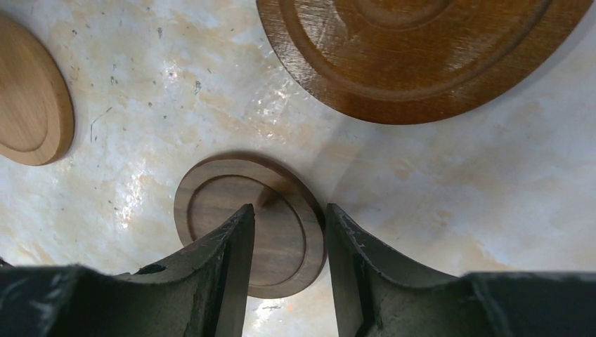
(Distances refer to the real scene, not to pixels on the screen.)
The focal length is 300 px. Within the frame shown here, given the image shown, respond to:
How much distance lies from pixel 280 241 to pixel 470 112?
0.11m

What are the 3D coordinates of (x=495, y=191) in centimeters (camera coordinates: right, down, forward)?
(8.2, 0.9, 12.5)

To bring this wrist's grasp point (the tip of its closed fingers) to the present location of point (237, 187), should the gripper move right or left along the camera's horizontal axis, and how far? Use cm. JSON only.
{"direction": "left", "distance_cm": 2.7}

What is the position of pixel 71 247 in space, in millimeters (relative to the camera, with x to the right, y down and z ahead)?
(-172, 58, 228)

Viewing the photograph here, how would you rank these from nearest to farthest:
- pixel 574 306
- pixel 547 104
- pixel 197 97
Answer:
pixel 574 306
pixel 547 104
pixel 197 97

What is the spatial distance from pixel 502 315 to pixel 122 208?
0.696ft

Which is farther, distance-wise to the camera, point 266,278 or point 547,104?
point 266,278

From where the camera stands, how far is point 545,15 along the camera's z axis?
3.64 inches

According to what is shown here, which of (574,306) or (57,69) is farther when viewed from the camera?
(57,69)

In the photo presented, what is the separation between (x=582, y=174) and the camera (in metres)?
0.11

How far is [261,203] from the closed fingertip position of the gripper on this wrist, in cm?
1.7

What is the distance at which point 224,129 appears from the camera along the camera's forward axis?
0.497ft

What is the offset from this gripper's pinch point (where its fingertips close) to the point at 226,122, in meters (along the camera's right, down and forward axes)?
(-0.031, -0.044, 0.001)

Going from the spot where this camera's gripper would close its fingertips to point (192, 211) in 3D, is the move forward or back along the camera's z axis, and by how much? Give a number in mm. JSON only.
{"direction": "forward", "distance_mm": 26}

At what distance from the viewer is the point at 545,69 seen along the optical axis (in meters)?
0.11

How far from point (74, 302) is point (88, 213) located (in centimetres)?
21.3

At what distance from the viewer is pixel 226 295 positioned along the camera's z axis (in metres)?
0.09

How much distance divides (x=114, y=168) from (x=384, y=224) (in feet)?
0.53

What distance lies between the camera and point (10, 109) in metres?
0.18

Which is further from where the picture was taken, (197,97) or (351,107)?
(197,97)

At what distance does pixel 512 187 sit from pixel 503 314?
0.373 feet

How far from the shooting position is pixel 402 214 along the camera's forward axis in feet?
0.46

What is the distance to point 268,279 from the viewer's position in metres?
0.17

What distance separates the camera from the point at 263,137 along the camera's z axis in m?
0.15

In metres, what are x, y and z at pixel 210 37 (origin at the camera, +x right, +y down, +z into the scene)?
(-0.040, -0.060, 0.136)

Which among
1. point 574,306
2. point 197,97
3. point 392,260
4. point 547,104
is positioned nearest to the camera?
point 574,306

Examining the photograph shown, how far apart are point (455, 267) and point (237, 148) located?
120 millimetres
